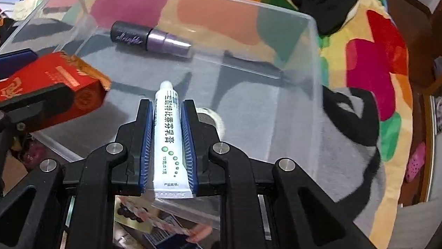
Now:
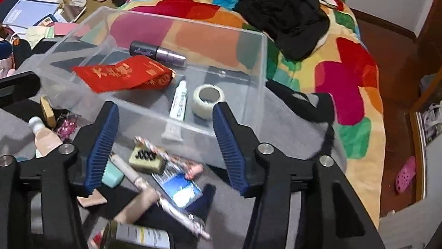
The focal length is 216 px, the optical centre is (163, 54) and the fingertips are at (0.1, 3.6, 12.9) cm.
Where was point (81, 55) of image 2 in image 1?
[53, 42]
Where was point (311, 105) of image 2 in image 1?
[356, 118]
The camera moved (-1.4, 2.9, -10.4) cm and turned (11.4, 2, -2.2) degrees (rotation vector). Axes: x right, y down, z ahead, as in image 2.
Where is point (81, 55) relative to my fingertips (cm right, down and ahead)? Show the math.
Match in image 1: (53, 42)
Lens distortion: too large to triangulate
Estimated depth ≈ 31.2 cm
Right of the camera ≈ -12.4 cm
Down from the camera ≈ 0.2 cm
Offset = (right, down, depth) - fingertips = (-12.4, 0.2, 31.2) - (0.1, 3.6, 12.9) = (-12.5, -3.4, 18.3) cm
Is that point where the fingertips would close? no
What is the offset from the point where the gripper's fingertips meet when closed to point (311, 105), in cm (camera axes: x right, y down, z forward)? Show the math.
Match in image 1: (356, 118)
Lens distortion: too large to triangulate
Estimated depth ≈ 23.2 cm
Right of the camera ≈ 19.7 cm
Down from the camera ≈ 6.9 cm
Offset = (right, down, depth) - fingertips = (19.7, 6.9, 23.2) - (0.1, 3.6, 12.9) = (19.6, 3.3, 10.3) cm
Is that point where the fingertips would close? no
